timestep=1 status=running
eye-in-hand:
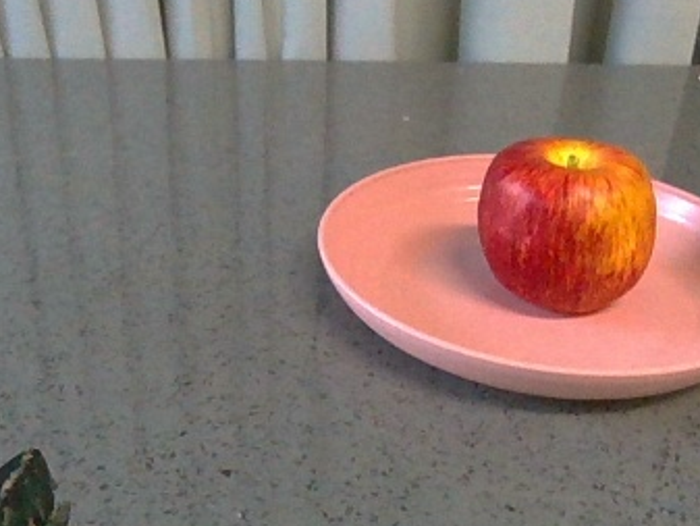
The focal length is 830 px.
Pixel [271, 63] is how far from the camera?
about 27.6 inches
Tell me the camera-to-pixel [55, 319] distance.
about 13.6 inches
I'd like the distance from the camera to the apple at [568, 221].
about 12.4 inches
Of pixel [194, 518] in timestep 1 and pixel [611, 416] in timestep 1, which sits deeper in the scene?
pixel [611, 416] in timestep 1
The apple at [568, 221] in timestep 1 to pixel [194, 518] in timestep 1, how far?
about 6.8 inches
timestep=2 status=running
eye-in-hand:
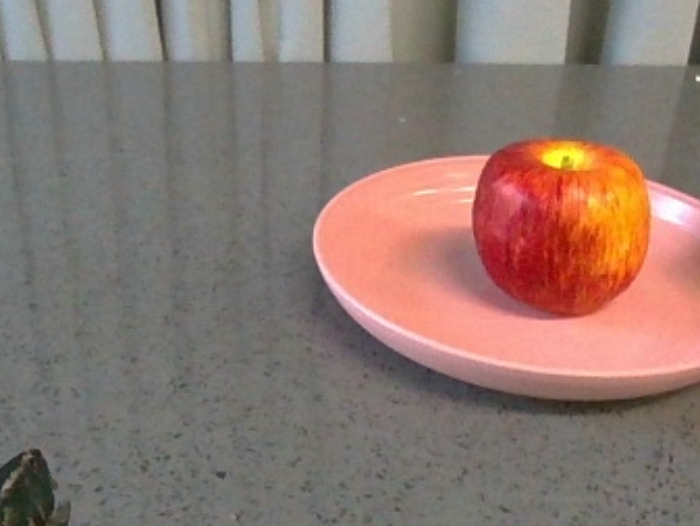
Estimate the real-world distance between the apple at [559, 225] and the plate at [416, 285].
about 3.0 inches
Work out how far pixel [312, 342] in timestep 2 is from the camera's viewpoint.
about 13.2 inches
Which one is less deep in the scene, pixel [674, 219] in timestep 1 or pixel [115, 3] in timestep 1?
pixel [674, 219] in timestep 1
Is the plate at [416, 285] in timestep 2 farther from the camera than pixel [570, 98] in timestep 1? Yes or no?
no
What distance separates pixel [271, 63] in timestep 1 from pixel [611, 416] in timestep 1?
about 19.2 inches
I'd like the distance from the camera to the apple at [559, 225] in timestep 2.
about 12.4 inches
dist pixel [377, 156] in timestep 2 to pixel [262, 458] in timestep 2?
about 11.3 inches
